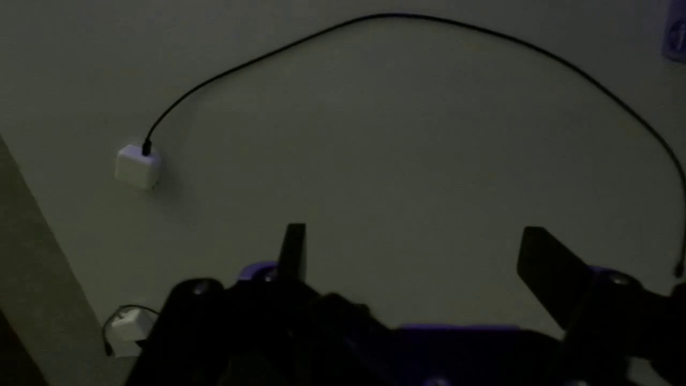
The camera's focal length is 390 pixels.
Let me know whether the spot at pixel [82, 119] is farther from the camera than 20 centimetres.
yep

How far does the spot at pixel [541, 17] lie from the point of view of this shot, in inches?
15.9 inches

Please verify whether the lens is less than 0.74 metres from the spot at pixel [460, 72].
yep

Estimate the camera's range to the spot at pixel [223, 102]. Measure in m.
0.462 metres

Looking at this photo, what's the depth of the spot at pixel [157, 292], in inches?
24.2 inches

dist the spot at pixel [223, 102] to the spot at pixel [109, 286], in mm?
370 millimetres

